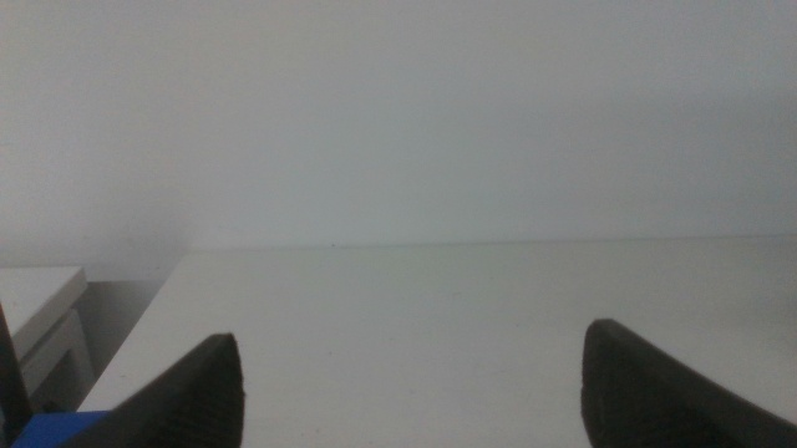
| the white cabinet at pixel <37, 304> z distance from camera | 54.0 cm |
